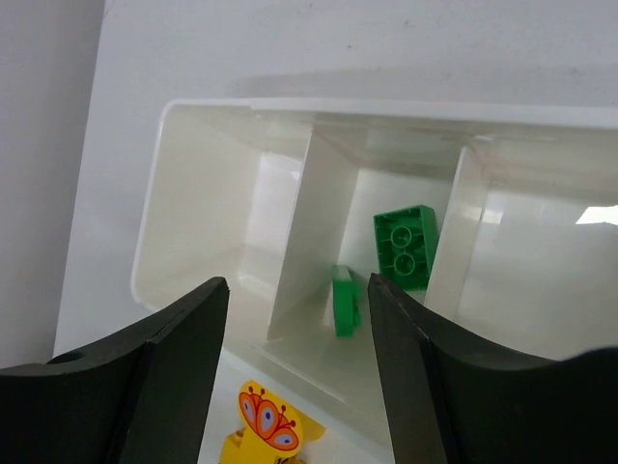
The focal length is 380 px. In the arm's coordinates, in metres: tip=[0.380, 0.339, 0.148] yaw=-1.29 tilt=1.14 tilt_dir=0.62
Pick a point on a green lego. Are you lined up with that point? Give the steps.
Green lego: at (407, 232)
Going straight down, the gripper lands at: (410, 287)
Offset right in the picture ≈ 0.010 m
Offset up in the picture ≈ 0.030 m
Picture right, in the arm's axes = (cos(yaw), sin(yaw)) = (cos(-1.29), sin(-1.29)) = (0.277, -0.961)
Picture up, in the arm's axes = (-sin(yaw), cos(yaw)) = (0.961, 0.277)
Move = offset right * picture right + offset up * picture up = 0.010 * (0.277, -0.961) + 0.030 * (0.961, 0.277) = (0.032, -0.001) m
New position = tip + move = (0.380, 0.339) + (0.032, -0.001) = (0.412, 0.338) m
Length of the move = sqrt(0.032^2 + (-0.001)^2) = 0.032 m
Lined up (within 0.02 m)? 0.032 >= 0.02, so no
